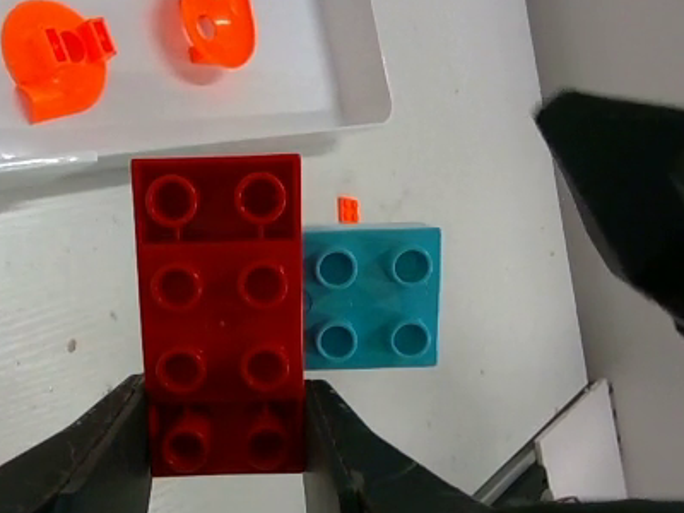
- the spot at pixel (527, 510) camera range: 4 cm
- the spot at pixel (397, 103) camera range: 49 cm
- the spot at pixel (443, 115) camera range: 55 cm
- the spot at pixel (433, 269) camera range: 15 cm
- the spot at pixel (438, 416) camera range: 49 cm
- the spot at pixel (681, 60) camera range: 67 cm
